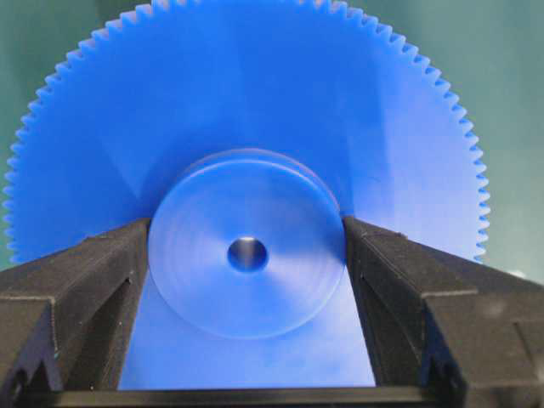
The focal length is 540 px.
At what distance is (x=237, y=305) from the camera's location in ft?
0.563

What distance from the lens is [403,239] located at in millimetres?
130

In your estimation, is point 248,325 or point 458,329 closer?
point 458,329

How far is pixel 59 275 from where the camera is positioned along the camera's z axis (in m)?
0.110

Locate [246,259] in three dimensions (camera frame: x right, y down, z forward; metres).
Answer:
(-0.005, 0.019, 0.170)

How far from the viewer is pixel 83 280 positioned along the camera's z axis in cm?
11.4

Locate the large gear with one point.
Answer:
[255,102]

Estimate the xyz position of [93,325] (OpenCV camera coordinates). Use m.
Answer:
(-0.042, 0.031, 0.135)

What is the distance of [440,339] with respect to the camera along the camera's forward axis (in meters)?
0.089

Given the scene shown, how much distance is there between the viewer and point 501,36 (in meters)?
0.272

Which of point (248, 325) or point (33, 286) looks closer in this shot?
point (33, 286)

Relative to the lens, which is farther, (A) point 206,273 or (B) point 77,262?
(A) point 206,273

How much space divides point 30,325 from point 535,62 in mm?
271

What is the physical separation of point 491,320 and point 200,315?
0.339 feet

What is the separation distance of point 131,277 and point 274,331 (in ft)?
0.174

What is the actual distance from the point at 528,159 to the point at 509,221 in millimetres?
35

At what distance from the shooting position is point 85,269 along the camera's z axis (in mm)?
116

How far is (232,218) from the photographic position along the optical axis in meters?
0.161
